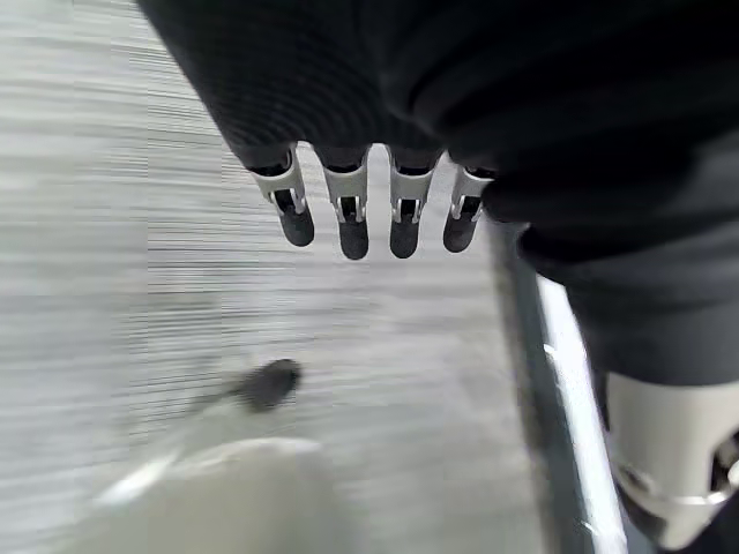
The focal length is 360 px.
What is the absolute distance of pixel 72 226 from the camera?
0.514 m

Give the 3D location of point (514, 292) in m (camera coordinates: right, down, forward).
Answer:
(0.248, -0.009, 0.654)

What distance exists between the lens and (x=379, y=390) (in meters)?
0.571

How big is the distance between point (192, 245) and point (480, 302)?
0.479m

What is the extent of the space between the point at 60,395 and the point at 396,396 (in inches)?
18.06

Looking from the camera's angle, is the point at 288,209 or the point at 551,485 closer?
the point at 288,209

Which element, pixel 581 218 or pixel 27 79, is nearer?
pixel 581 218

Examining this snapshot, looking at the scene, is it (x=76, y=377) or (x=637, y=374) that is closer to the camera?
(x=637, y=374)

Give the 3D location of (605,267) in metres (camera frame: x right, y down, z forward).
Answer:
(0.039, -0.005, 0.063)

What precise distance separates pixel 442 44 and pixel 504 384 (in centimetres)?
63.0

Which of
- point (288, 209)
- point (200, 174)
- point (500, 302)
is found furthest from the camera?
point (500, 302)

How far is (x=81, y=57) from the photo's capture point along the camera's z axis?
548 millimetres

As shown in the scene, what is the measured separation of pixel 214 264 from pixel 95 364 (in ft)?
0.664

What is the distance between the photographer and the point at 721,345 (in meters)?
0.062

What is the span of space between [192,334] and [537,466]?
0.584 meters

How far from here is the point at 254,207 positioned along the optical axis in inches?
22.54

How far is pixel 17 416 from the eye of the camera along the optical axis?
459 mm

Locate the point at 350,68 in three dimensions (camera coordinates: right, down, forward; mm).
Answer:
(-5, -41, 65)

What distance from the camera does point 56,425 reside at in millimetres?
467

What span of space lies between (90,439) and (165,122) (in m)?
0.471

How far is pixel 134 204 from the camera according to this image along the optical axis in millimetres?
538

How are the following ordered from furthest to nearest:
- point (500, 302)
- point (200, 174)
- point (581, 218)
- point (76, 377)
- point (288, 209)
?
point (500, 302) > point (200, 174) > point (76, 377) > point (288, 209) > point (581, 218)

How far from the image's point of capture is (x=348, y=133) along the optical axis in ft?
0.268
